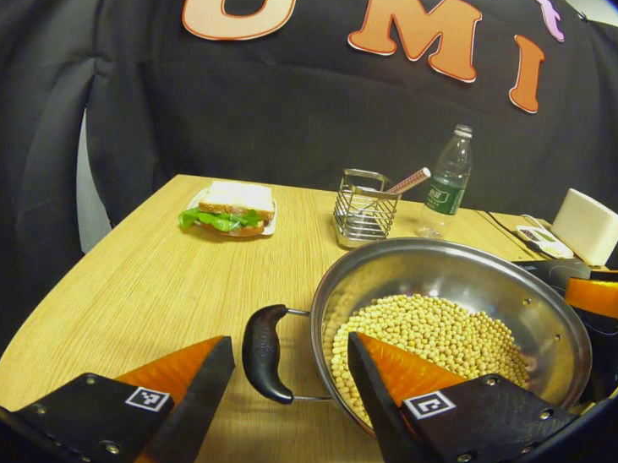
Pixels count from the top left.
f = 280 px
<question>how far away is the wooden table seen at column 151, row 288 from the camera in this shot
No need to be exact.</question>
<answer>0.24 metres.</answer>
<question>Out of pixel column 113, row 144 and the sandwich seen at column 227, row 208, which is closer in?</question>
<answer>The sandwich seen at column 227, row 208.</answer>
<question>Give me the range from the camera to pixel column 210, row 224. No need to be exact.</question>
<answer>0.34 metres.</answer>
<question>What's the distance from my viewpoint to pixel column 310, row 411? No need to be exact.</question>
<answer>0.16 metres.</answer>
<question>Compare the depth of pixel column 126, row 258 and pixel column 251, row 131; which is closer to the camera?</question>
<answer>Pixel column 126, row 258.</answer>
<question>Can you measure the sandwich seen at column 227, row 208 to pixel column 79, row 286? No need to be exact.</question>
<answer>0.22 metres.</answer>
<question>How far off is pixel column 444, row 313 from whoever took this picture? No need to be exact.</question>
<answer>0.26 metres.</answer>
